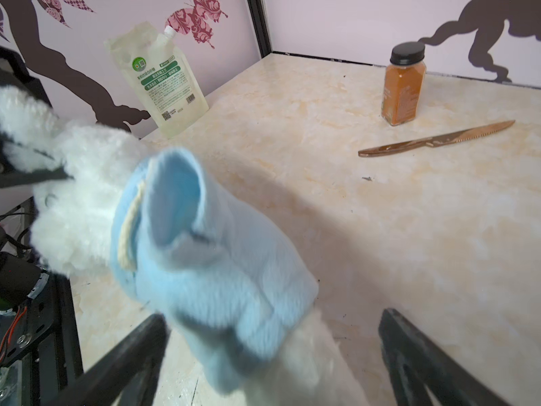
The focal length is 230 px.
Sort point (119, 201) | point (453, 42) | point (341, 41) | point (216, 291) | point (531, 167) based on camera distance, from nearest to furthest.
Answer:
point (216, 291)
point (119, 201)
point (531, 167)
point (453, 42)
point (341, 41)

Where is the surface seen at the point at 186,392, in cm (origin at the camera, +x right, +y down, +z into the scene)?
(-8.3, 17.4, 23.3)

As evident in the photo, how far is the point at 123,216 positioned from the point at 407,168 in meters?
0.341

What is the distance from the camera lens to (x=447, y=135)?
1.100 feet

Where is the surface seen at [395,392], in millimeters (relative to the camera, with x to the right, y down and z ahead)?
(47, 67, 89)

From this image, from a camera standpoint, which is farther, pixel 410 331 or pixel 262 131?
pixel 262 131

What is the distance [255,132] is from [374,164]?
0.247 metres

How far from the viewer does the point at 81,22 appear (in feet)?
1.574

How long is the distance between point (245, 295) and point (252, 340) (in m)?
0.020

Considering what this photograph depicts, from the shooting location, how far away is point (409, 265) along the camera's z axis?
0.247 metres

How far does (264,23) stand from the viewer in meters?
0.714

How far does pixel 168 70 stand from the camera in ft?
1.622

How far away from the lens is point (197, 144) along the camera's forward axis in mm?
506

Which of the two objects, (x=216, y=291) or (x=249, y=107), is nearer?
(x=216, y=291)

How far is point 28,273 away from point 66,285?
0.048 m

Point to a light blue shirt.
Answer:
(210,253)

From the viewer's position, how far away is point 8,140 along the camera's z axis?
0.148m

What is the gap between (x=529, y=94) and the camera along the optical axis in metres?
0.345
